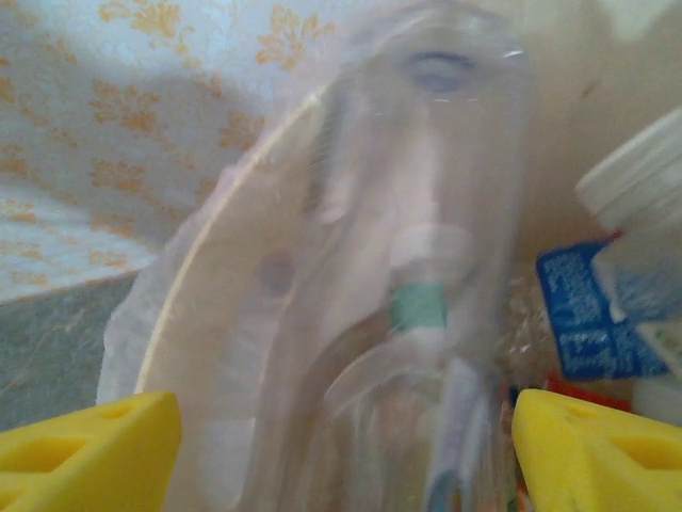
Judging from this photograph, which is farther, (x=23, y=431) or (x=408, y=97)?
(x=408, y=97)

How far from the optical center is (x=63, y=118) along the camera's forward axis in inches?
12.57

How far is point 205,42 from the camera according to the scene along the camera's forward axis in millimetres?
268

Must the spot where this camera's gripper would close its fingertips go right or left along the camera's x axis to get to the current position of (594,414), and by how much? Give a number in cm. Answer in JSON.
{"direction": "right", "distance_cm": 4.6}

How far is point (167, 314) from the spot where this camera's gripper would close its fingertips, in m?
0.058

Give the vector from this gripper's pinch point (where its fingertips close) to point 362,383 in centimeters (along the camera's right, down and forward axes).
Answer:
(0.6, 1.4, 6.4)

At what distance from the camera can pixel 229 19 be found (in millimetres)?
255

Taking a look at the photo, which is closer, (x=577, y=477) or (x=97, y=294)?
(x=577, y=477)

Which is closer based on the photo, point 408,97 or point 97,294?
point 408,97

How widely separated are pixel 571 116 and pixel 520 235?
0.218 feet

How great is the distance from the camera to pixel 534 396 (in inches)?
3.36

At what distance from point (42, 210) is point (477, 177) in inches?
17.68

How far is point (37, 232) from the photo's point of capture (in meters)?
0.465

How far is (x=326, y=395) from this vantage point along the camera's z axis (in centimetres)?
15.7

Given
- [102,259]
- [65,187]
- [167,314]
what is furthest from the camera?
[102,259]

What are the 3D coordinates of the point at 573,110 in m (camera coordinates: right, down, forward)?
(0.091, -0.057, 0.165)

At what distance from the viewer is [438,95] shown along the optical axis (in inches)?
6.13

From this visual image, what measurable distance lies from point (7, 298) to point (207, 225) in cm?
68.2

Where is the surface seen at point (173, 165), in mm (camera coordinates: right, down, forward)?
(-156, -78, 376)

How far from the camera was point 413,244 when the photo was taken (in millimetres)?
170

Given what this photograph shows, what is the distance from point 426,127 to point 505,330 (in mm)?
100

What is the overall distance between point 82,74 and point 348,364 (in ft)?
0.906

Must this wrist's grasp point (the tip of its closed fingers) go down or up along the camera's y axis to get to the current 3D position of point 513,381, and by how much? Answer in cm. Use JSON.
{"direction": "down", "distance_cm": 2.5}

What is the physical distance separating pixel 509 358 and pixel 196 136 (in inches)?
11.41

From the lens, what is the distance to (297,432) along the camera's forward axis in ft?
0.486

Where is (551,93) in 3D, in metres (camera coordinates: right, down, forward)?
(0.079, -0.061, 0.158)

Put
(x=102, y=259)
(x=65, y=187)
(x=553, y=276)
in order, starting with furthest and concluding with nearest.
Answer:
(x=102, y=259) > (x=65, y=187) > (x=553, y=276)
